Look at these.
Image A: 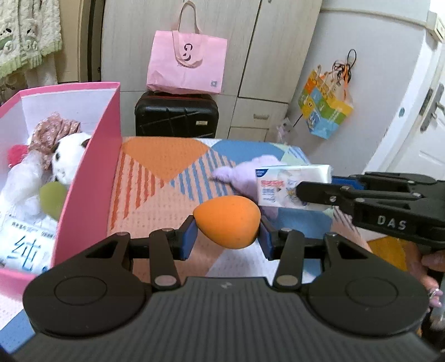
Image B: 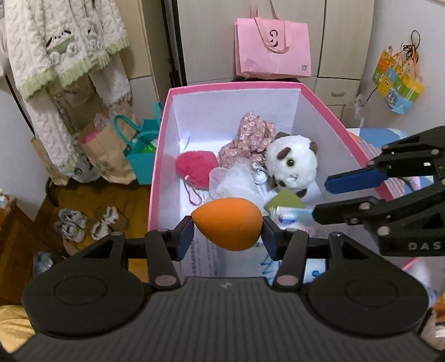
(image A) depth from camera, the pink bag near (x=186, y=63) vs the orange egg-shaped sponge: farther
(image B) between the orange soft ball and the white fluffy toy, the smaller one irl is the orange soft ball.
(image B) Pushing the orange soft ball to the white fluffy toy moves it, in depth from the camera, farther
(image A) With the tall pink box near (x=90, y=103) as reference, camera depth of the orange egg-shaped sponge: closer.
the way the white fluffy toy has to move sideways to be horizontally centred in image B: left.
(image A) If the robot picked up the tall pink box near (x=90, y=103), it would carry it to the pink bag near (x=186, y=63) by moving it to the right in the frame.
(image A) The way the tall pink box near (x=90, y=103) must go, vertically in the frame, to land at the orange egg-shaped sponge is down.
